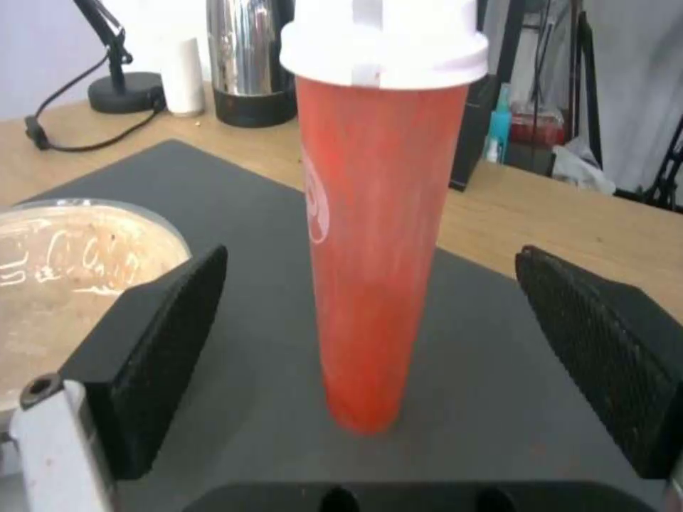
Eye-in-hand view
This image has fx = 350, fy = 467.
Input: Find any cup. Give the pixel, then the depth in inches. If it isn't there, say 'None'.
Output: (376,235), 5.9 inches
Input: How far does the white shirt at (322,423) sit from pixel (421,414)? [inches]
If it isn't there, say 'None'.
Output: None
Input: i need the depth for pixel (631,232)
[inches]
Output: 16.4 inches
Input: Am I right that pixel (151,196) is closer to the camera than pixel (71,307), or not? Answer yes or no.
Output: no
